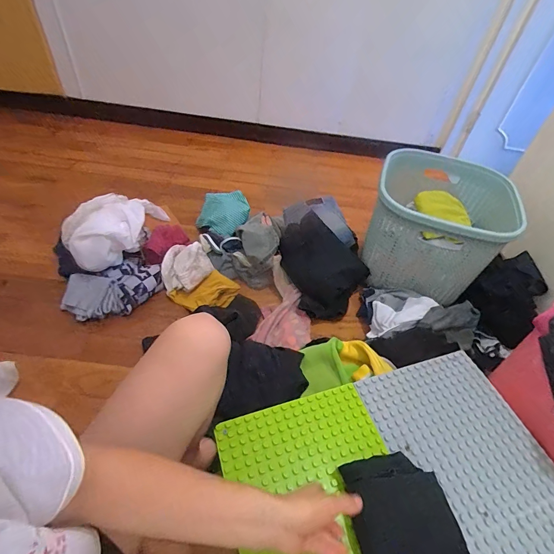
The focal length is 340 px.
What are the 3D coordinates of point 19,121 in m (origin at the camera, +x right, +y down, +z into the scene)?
(-1.228, -0.739, 1.604)

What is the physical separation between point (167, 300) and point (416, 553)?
857 mm

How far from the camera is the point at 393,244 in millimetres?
1011

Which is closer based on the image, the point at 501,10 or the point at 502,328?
the point at 502,328

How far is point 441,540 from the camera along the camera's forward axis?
0.425 m

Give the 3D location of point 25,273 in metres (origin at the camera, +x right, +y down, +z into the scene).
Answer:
(-0.808, -0.012, 1.081)

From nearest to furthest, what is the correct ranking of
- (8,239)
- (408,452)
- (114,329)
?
(408,452) → (114,329) → (8,239)

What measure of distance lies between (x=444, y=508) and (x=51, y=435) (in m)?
0.471

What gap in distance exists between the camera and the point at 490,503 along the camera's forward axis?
498mm

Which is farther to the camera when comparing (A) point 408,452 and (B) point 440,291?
(B) point 440,291

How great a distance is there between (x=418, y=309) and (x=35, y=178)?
1.600m

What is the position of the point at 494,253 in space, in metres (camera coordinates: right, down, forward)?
(0.604, -0.064, 0.936)

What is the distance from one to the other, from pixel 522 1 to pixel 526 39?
136mm

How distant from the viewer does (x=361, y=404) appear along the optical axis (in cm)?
58.3

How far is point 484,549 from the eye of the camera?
457 mm

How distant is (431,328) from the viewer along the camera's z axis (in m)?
0.911

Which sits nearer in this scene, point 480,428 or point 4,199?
point 480,428

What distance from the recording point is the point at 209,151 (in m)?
1.676

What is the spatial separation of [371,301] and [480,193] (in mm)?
529

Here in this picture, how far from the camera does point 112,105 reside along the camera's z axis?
1.757 meters

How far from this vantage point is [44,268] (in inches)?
43.08

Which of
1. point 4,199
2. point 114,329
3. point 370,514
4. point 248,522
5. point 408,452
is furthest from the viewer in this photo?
point 4,199

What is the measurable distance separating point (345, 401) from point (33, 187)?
1.551m
